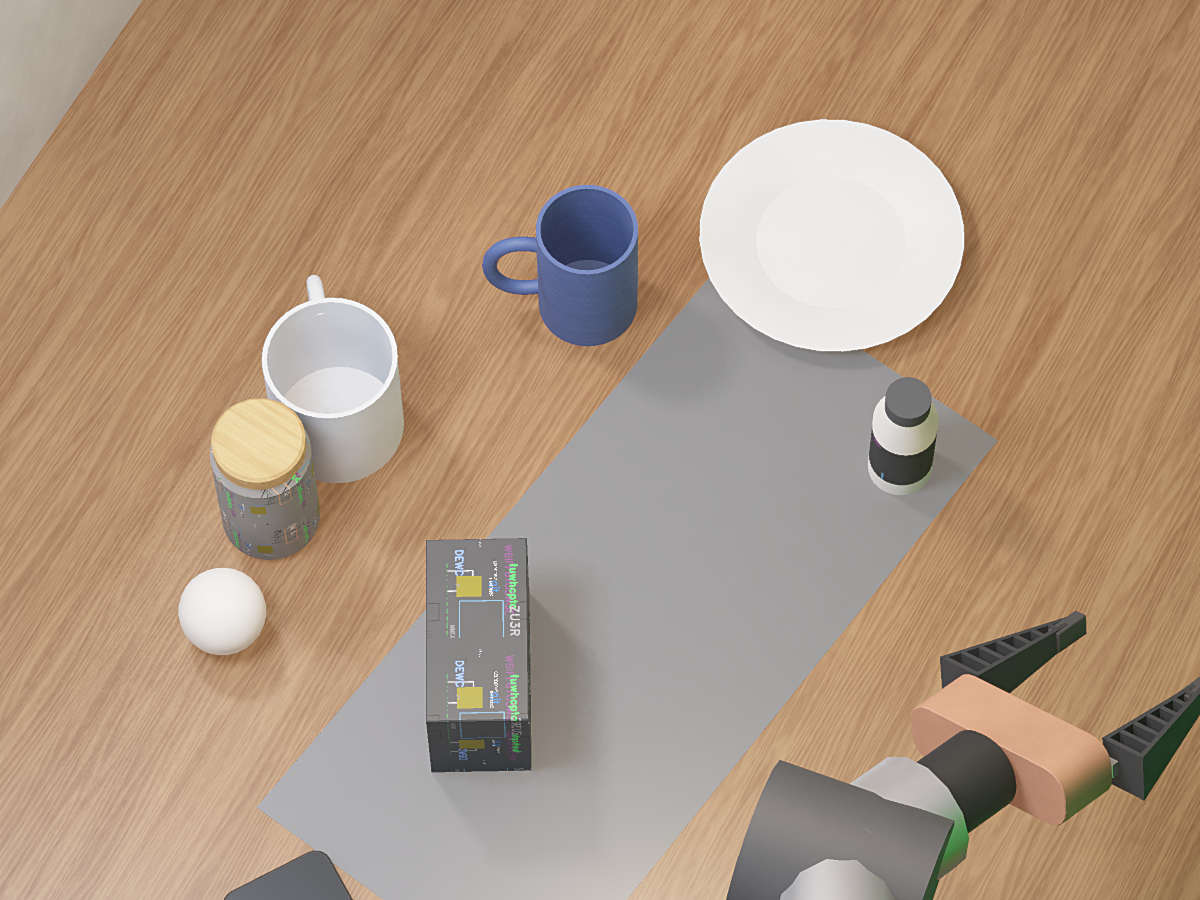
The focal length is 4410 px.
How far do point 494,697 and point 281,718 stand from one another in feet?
0.547

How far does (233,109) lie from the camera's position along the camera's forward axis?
120.59 inches

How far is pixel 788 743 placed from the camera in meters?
2.852

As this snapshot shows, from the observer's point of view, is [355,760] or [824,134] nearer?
[355,760]

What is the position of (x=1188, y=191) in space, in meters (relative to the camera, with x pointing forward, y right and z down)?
(3.030, 0.405, -0.178)

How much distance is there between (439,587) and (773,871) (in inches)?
14.92

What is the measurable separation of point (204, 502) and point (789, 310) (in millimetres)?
415

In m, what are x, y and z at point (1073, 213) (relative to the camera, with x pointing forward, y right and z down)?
(3.023, 0.325, -0.162)

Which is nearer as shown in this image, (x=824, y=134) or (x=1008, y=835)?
(x=1008, y=835)

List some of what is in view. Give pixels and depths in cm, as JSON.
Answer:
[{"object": "mug", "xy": [337, 383], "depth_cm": 296.4}]

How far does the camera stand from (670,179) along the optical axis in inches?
119.55

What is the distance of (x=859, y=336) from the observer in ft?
9.732

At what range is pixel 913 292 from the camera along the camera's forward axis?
2.984 m

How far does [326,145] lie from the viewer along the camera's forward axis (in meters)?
3.050

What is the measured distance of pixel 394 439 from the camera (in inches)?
115.34

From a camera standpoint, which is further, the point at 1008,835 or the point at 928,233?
the point at 928,233

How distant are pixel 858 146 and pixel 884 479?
0.844 ft

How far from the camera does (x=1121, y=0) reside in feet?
10.165
